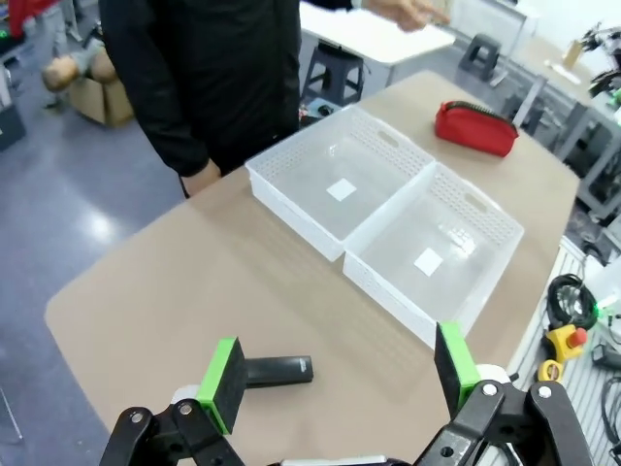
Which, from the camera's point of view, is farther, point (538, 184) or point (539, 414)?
point (538, 184)

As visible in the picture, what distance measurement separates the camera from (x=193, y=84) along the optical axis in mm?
571

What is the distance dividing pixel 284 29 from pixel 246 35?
0.358 ft

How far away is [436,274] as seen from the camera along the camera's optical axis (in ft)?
1.89

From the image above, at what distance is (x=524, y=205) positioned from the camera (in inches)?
28.16

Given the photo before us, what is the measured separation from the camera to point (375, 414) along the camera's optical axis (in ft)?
1.44

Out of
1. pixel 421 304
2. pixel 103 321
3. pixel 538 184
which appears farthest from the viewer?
pixel 538 184

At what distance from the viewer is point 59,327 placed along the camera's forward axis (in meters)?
0.43

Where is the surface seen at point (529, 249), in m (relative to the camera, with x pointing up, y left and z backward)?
(-0.024, -0.455, -0.641)

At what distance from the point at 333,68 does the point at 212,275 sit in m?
1.52

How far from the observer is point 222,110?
0.64 meters

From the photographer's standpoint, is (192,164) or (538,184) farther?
(538,184)

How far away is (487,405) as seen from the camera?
8.0cm

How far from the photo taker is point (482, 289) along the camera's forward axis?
0.52m

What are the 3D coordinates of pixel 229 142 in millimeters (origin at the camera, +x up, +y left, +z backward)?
(204, 173, -714)

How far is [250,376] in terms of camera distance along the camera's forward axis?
40.3cm

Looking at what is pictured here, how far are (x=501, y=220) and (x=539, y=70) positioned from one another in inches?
73.49

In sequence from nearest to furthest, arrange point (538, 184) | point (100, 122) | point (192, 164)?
point (192, 164) < point (538, 184) < point (100, 122)

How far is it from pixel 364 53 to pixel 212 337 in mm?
960

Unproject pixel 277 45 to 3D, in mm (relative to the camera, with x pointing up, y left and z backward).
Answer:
(379, 65, -618)

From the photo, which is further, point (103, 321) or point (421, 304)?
point (421, 304)

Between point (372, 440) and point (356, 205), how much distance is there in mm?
399

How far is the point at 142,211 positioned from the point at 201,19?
141.5 cm
